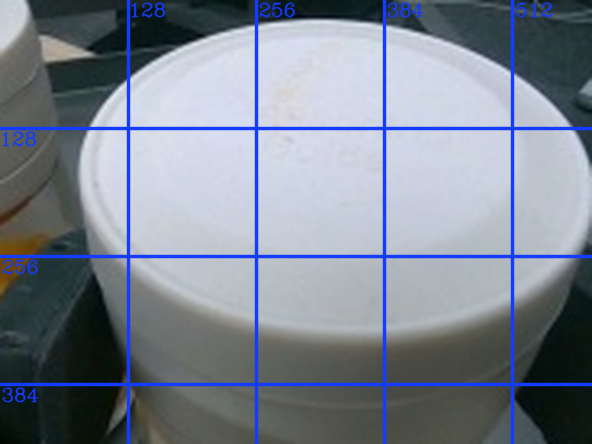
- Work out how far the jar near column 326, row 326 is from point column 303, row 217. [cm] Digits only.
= 1.3
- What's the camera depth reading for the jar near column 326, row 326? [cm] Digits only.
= 6.0
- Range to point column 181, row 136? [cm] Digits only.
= 7.5
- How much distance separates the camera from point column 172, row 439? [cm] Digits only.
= 7.8
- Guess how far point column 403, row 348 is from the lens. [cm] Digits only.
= 6.1
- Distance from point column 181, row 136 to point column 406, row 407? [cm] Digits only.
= 3.6
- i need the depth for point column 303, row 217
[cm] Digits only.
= 6.8
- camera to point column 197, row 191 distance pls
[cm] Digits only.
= 7.0
